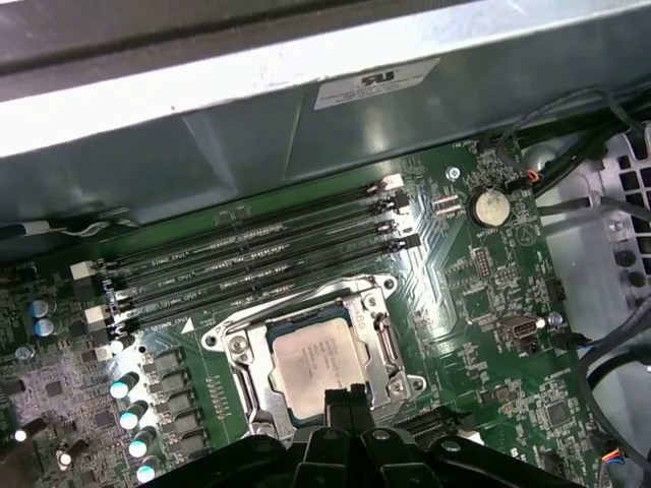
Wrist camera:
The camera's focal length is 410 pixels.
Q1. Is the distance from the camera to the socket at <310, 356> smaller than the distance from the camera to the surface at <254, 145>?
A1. no

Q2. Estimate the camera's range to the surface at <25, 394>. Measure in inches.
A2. roughly 7.3 inches

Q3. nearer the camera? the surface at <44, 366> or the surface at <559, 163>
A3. the surface at <44, 366>

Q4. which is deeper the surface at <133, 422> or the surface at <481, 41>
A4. the surface at <133, 422>

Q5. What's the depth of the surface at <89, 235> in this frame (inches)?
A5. roughly 7.1 inches

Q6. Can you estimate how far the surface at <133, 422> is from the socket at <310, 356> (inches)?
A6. roughly 3.4 inches

